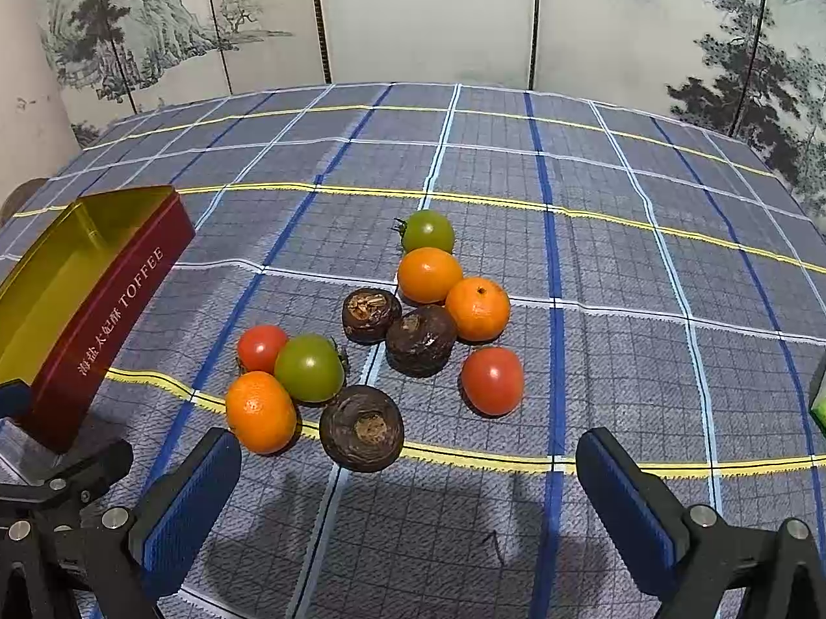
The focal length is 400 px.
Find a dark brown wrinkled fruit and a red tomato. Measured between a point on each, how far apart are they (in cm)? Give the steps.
Dark brown wrinkled fruit: pixel (362, 423), depth ~ 17.7 cm
Red tomato: pixel (492, 373), depth ~ 18.9 cm
Offset across the image ~ 6.5 cm
Depth offset = 18.9 - 17.7 = 1.2 cm
Distance = sqrt(offset across the image**2 + depth offset**2) = sqrt(6.5**2 + 1.2**2) = 6.6 cm
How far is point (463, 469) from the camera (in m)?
0.185
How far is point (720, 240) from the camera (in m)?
0.292
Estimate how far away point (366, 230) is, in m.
0.308
